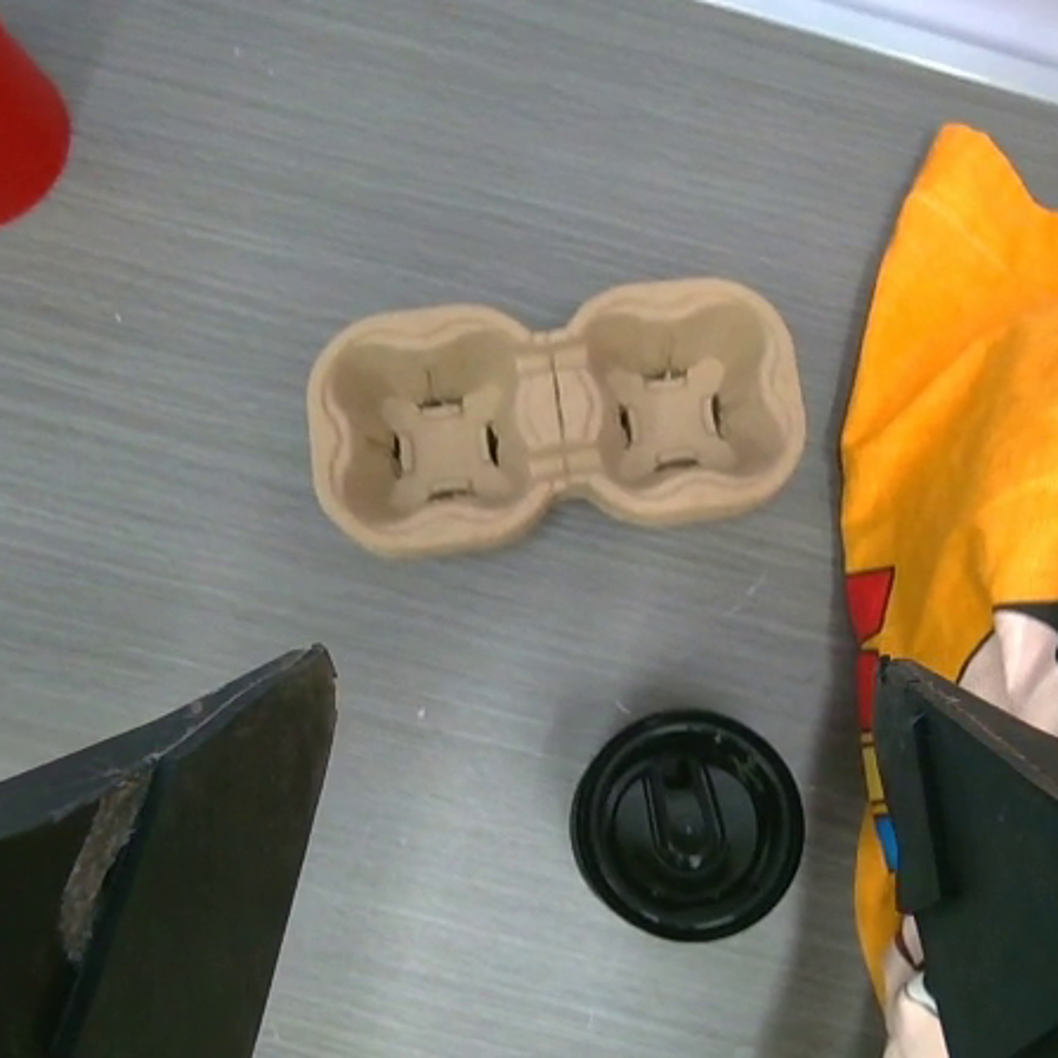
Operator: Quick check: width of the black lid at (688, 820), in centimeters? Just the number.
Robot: 8.7
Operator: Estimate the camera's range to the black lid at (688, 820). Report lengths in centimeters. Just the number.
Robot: 38.1
